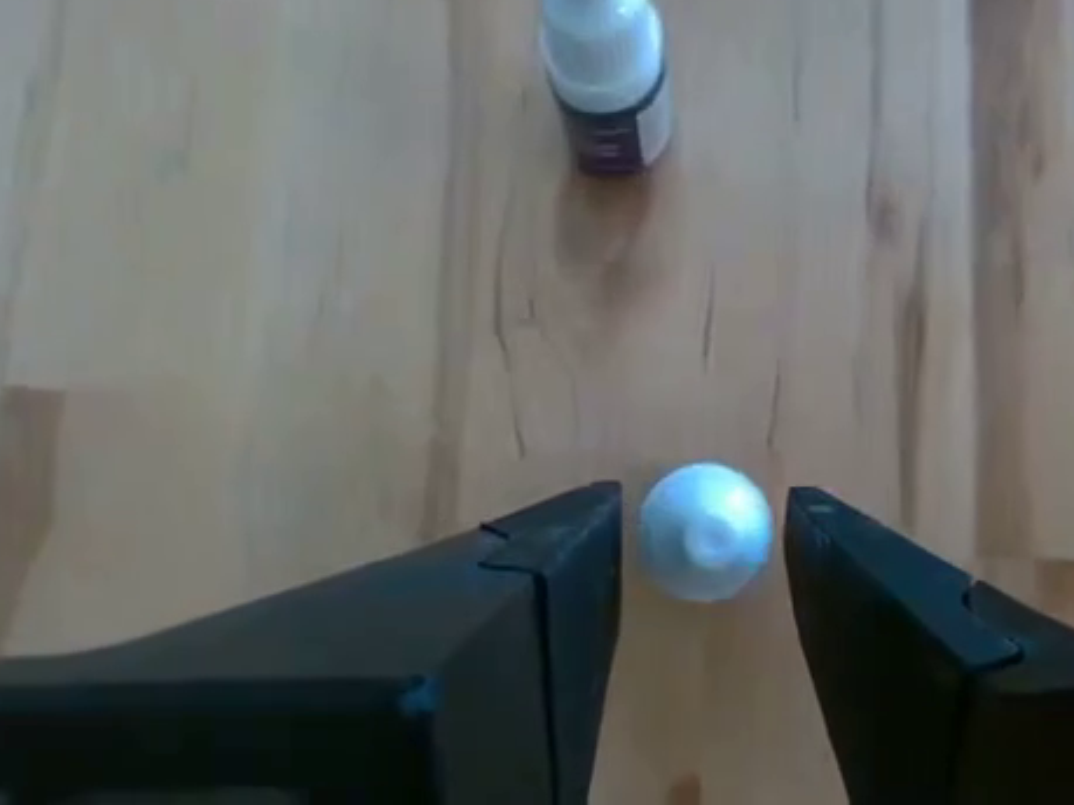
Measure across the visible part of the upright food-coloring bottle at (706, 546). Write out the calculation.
Real size ≈ 2.1 cm
Opposite edges: (706, 462), (706, 602)
Size in the image = 602 - 462 = 140 px
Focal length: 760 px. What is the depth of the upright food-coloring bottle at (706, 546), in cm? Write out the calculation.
Distance from the camera = focal length * real size / size in the image = 760 * 2.1 / 140 = 11.4 cm
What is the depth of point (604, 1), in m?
0.10
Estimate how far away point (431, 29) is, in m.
0.14
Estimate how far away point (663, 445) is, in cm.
13.3
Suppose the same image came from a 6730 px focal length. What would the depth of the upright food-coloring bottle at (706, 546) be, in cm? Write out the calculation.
Distance from the camera = focal length * real size / size in the image = 6730 * 2.1 / 140 = 101.0 cm
